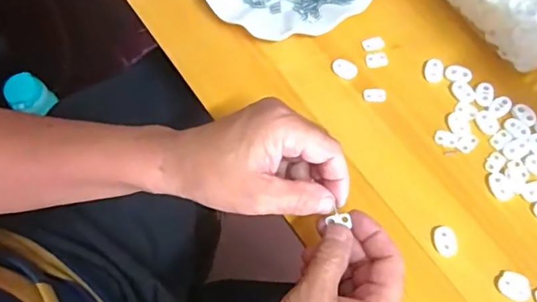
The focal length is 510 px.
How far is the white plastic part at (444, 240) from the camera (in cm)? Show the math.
Edge pixels: (444, 225), (444, 257)
Real size: about 2.6 cm
Size in the image = 257 - 225 = 32 px
Distance from the camera = focal length * real size / size in the image = 510 * 2.6 / 32 = 41.4 cm
